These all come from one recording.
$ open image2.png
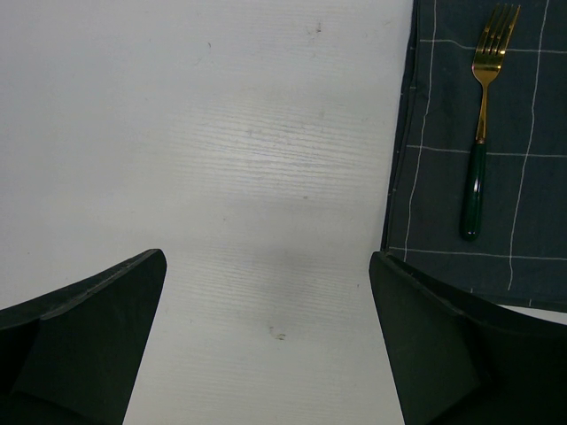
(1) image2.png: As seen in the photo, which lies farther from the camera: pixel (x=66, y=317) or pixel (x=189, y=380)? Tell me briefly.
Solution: Pixel (x=189, y=380) is deeper.
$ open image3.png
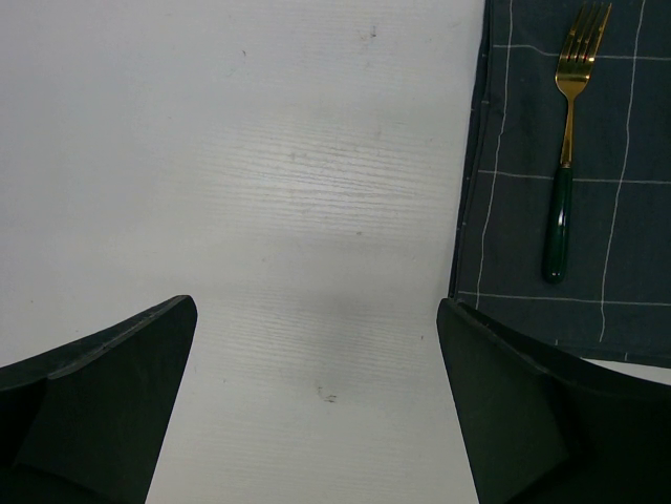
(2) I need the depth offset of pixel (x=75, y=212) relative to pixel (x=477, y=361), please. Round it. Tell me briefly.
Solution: Roughly 21cm farther from the camera.
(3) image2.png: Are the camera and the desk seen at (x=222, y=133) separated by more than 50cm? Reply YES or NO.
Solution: NO.
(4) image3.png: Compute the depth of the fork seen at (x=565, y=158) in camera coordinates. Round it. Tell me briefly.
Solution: The camera is 29cm from the fork seen at (x=565, y=158).
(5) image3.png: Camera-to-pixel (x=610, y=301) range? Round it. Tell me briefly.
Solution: Close to 30cm.
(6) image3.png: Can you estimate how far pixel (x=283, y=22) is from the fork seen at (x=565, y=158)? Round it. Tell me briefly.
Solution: About 23cm.
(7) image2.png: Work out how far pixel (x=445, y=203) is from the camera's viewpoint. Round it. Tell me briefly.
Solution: The camera is 30cm from pixel (x=445, y=203).
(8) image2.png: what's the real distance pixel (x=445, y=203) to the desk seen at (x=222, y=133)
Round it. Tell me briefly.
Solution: Approximately 20cm.
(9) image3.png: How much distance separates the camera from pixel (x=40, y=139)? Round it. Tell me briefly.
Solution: That's 31cm.
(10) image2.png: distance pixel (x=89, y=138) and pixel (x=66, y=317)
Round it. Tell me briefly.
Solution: Close to 28cm.
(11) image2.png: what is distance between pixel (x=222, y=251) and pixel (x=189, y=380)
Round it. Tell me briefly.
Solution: They're about 13cm apart.
